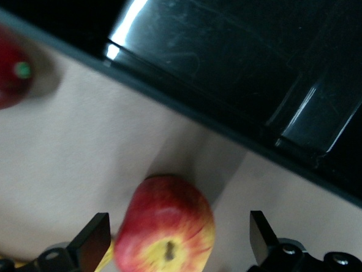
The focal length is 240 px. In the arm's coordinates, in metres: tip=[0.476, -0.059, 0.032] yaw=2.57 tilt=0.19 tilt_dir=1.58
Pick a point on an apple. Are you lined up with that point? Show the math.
Apple: pixel (165, 226)
Where the gripper would land: (181, 217)
Gap right in the picture: about -0.010 m
Gap up in the picture: about 0.008 m (measured parallel to the ground, though from here the point appears below the landing spot)
Picture right, in the arm's axes = (cos(yaw), sin(yaw)) = (cos(2.57), sin(2.57)) = (-0.841, 0.541)
Picture up, in the arm's axes = (-sin(yaw), cos(yaw)) = (-0.541, -0.841)
Move = gap right * picture right + gap up * picture up = -0.010 * (-0.841, 0.541) + 0.008 * (-0.541, -0.841) = (0.004, -0.012) m
New position = tip + move = (0.476, -0.059) + (0.004, -0.012) = (0.480, -0.071) m
Length of the move = sqrt(0.004^2 + (-0.012)^2) = 0.013 m
Lined up (within 0.02 m)? 0.013 < 0.02, so yes
